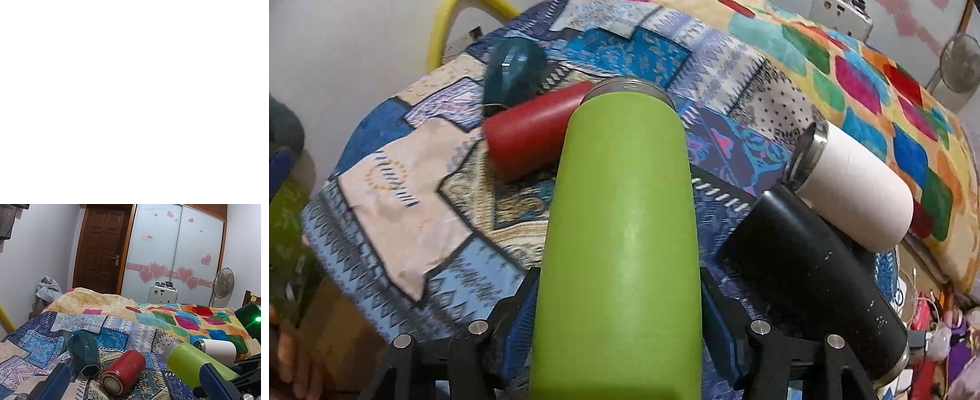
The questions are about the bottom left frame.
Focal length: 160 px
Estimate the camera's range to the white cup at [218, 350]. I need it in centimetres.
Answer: 40.7
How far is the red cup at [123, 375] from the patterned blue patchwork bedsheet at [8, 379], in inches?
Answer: 13.6
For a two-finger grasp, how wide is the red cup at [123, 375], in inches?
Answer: 2.4
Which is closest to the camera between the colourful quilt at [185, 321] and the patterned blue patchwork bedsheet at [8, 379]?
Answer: patterned blue patchwork bedsheet
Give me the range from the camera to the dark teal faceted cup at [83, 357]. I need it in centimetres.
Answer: 31.3
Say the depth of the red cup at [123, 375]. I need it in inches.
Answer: 10.7
